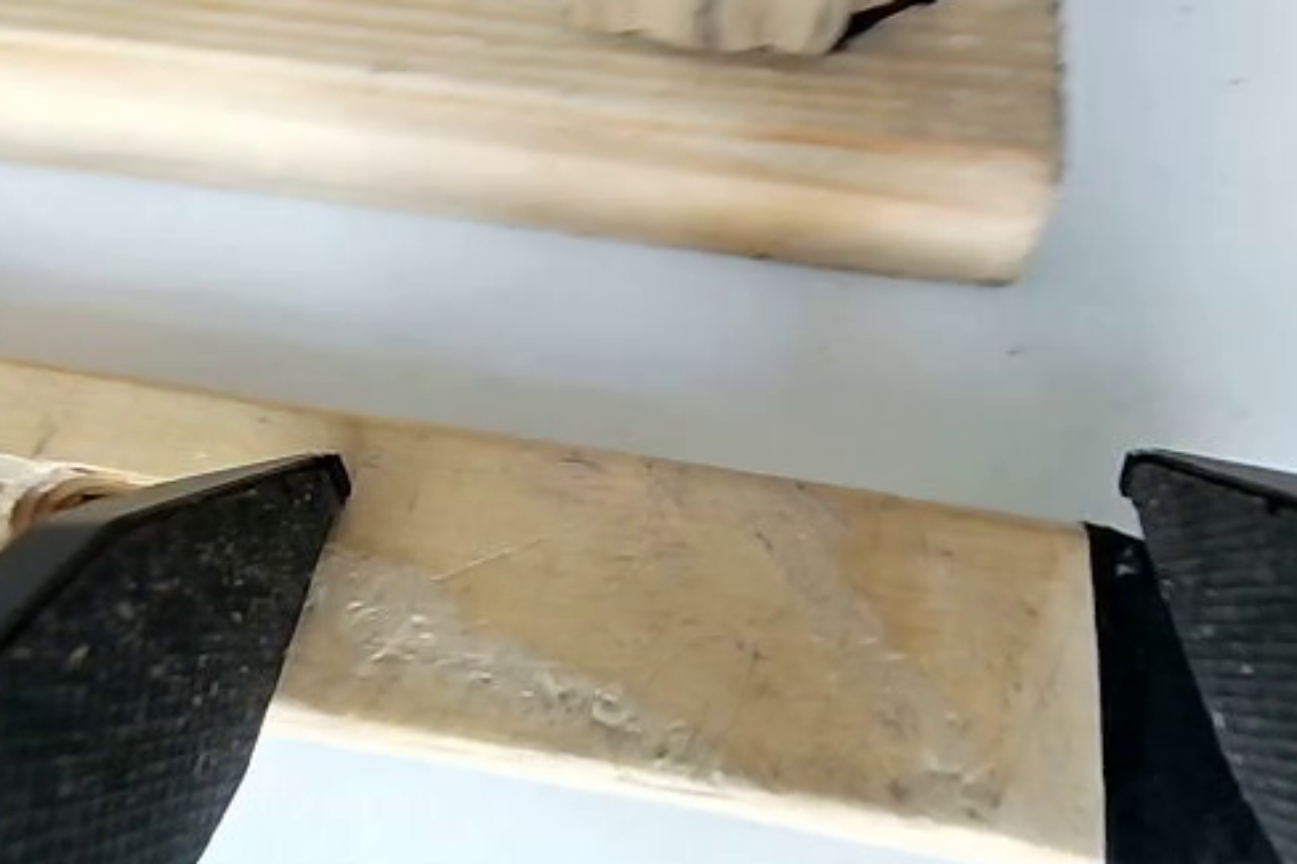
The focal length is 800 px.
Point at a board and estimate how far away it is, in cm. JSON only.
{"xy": [841, 663], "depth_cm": 8.7}
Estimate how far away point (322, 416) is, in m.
0.097
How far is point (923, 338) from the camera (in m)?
0.116
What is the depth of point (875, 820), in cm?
8.1
